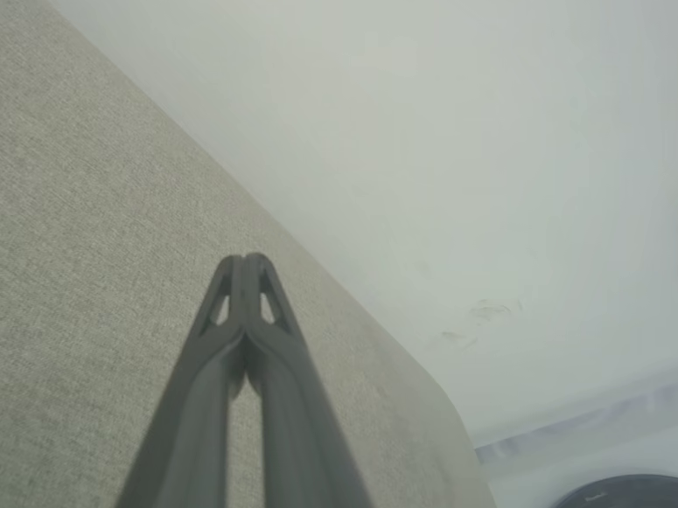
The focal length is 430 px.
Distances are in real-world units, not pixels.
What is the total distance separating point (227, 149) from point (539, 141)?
46.6 cm

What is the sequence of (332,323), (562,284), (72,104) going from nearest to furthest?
(72,104), (332,323), (562,284)

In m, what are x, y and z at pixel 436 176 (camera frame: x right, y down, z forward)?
(0.149, -0.123, 0.700)

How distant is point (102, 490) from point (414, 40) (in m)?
0.586

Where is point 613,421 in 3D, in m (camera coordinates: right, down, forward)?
(0.689, 0.425, 1.204)

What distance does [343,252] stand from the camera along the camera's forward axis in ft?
2.537

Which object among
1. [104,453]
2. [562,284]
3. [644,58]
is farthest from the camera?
[562,284]

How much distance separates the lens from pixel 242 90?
1.886 feet

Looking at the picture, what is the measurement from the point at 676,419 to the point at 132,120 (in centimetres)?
137.3

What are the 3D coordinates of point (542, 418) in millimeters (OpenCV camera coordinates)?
(509, 415, 1186)

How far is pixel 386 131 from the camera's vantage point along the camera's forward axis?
0.643 m

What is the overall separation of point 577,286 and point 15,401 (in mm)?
935

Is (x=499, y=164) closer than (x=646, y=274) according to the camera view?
Yes

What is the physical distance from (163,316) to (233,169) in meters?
0.458

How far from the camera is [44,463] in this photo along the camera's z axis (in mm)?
143

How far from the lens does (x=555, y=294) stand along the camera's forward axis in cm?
89.8

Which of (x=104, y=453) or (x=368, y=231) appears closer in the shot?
(x=104, y=453)

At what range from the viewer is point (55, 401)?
15.6 cm

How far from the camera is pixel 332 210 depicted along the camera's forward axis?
2.348 feet

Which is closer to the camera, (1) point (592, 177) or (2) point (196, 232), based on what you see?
(2) point (196, 232)

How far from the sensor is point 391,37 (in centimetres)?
56.1

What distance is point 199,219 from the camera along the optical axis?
30.7 cm

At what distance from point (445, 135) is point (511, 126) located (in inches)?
3.68
